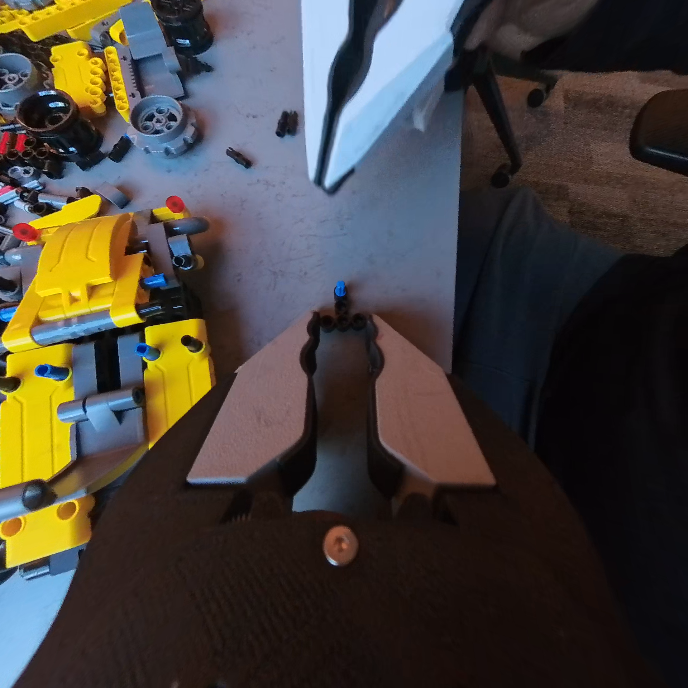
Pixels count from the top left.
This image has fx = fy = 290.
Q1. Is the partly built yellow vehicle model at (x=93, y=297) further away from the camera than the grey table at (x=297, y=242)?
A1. no

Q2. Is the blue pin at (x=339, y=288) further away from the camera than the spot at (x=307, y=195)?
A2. no

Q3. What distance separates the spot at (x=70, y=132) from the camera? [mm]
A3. approx. 162 mm

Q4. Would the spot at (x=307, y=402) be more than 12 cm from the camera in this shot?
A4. no

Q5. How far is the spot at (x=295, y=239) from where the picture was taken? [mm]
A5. approx. 166 mm

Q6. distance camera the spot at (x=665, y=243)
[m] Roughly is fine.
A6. approx. 0.93 m

